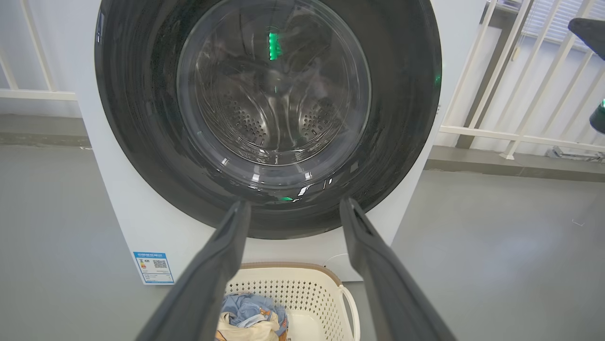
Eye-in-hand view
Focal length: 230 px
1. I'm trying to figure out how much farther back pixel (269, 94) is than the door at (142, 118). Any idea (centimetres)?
5.9cm
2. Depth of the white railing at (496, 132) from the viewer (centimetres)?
119.3cm
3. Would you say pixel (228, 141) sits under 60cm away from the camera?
yes
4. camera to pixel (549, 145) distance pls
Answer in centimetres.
121.4cm
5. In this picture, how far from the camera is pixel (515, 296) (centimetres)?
59.1cm
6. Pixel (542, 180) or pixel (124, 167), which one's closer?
pixel (124, 167)
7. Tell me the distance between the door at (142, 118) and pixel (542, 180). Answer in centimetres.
176.8cm
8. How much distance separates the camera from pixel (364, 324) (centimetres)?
50.2cm
